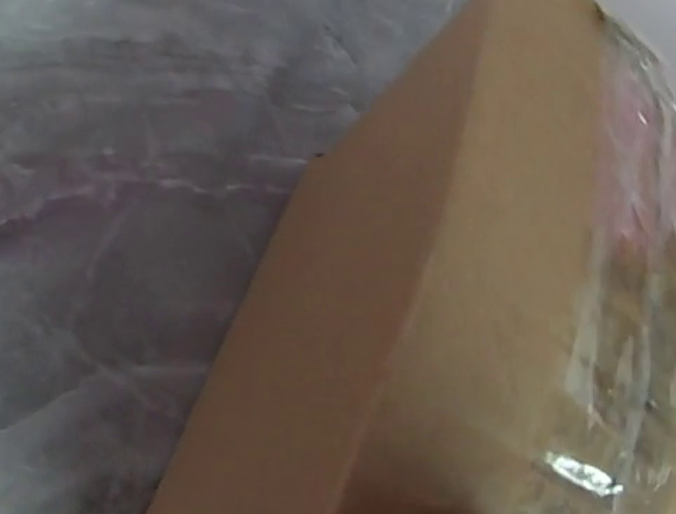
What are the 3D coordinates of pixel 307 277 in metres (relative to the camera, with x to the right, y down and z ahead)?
(-0.009, 0.006, 0.186)

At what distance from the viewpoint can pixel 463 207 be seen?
0.120 m

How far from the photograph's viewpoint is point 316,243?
19.6 centimetres

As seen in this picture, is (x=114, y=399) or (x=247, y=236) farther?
(x=247, y=236)

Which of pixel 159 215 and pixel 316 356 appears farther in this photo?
pixel 159 215

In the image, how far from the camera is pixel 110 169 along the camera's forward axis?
9.98 inches

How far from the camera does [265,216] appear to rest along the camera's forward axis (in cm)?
28.2

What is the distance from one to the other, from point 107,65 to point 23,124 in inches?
2.15

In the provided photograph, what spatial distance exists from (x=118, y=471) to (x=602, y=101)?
220mm

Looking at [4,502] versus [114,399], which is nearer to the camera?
[4,502]

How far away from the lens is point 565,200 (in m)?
0.135

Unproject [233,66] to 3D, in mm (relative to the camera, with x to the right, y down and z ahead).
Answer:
(-54, -102, 303)

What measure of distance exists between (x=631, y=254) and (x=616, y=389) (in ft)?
0.124

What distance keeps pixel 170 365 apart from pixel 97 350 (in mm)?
32

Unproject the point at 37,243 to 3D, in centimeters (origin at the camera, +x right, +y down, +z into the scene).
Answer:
(-12.7, -0.7, 22.8)

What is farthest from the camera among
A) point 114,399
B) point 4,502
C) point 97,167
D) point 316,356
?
point 97,167

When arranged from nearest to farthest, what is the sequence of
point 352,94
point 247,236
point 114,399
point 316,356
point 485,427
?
point 485,427 < point 316,356 < point 114,399 < point 247,236 < point 352,94

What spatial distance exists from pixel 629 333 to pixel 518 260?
0.041 meters

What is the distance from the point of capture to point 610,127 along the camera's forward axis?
0.512 feet

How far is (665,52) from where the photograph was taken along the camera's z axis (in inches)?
18.86

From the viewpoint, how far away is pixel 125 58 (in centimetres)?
27.6

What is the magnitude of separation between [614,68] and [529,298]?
100 mm

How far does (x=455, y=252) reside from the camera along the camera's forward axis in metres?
0.115
